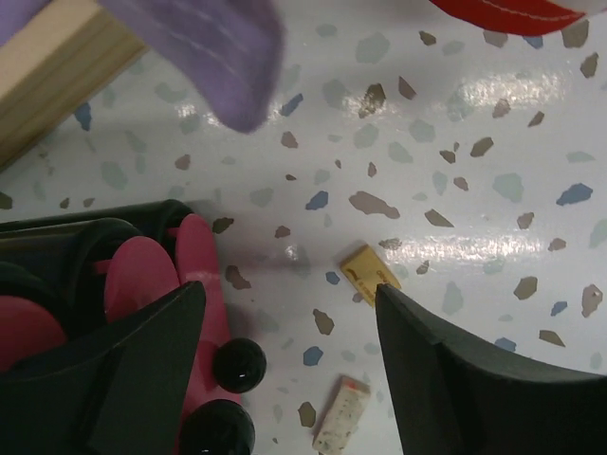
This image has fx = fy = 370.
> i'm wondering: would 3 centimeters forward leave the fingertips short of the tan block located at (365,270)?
Yes.
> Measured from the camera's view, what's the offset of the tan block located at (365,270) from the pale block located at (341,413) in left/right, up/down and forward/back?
Right: 1 centimeter, then up: 10 centimeters, then back: 2 centimeters.
